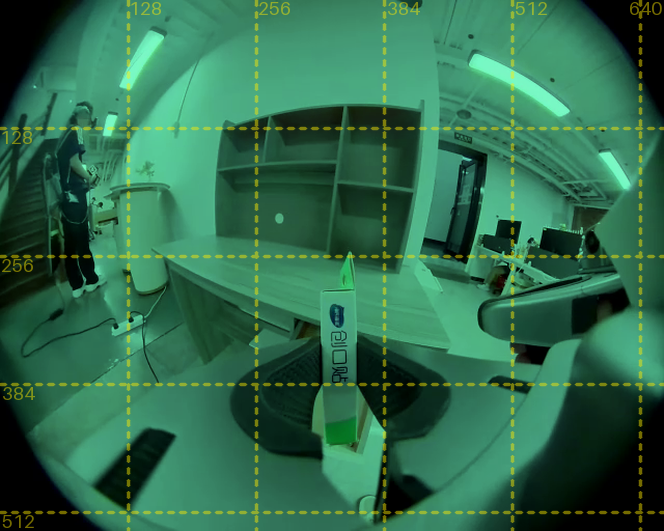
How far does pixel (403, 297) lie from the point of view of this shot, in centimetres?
34.8

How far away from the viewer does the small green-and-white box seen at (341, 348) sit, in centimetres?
9.2

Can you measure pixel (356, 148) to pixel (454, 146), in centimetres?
352.9

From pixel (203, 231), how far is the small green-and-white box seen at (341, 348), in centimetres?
117.3

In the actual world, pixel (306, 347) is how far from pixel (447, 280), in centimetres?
353.0

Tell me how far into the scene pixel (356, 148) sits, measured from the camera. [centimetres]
51.2

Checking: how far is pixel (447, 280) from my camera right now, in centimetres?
274.2

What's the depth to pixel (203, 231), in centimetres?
84.6

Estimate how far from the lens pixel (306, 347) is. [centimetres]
8.3

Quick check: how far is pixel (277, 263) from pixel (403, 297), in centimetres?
35.6

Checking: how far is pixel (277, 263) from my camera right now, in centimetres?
45.2

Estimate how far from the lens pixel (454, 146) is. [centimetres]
224.9

